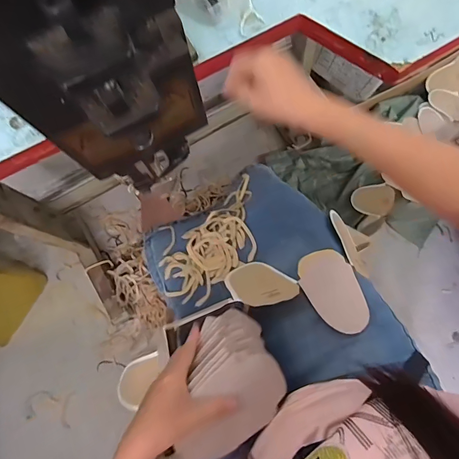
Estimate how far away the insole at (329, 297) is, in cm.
53.8
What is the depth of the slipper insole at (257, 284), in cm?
52.7
